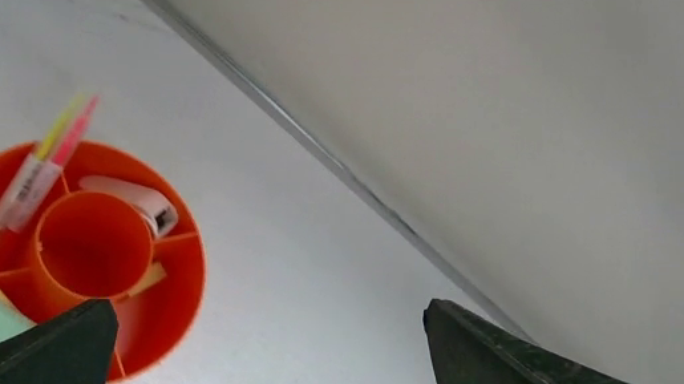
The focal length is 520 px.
- Which side should the gripper move toward to decrease its distance from the pink pen at <52, 166>?
= left
- Say left or right: where is the gripper relative to the round orange cup at <90, 249> in the picture?
= right
- Which way, up or down in the image, would the round orange cup at <90, 249> have to slide to end up at the pink pen at <52, 166>?
= up
- Advancing 59mm: do the gripper fingertips stop short of the round orange cup at <90, 249>?
= Yes.
